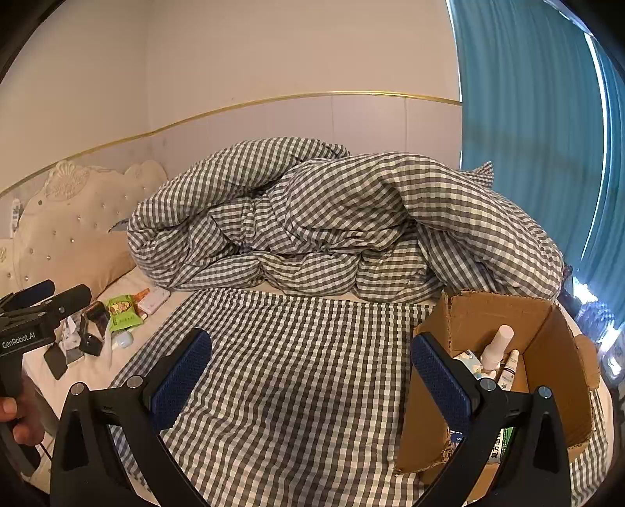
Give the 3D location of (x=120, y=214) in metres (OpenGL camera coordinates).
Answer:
(-1.182, 0.290, -1.117)

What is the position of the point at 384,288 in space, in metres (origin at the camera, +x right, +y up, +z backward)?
(0.170, -0.062, -0.551)

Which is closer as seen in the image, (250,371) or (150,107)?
(250,371)

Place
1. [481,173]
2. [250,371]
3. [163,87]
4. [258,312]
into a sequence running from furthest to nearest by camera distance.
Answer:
[163,87], [481,173], [258,312], [250,371]

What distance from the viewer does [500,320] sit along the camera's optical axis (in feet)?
1.097

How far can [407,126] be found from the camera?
3.574 feet

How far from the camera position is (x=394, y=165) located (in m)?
0.412

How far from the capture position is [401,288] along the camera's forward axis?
535 mm

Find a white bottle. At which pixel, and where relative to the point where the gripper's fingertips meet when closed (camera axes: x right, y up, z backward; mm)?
(500, 345), offset (331, -112, -183)

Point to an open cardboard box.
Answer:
(547,351)

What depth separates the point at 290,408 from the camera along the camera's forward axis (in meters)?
0.354

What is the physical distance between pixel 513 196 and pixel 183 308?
187.0cm

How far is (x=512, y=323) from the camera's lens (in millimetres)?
326

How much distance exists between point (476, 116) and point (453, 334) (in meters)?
1.329

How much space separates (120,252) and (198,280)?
1.563ft

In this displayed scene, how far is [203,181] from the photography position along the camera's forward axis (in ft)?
1.698

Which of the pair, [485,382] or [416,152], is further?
[416,152]

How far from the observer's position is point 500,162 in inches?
42.06

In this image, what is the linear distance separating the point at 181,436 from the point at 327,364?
312 mm
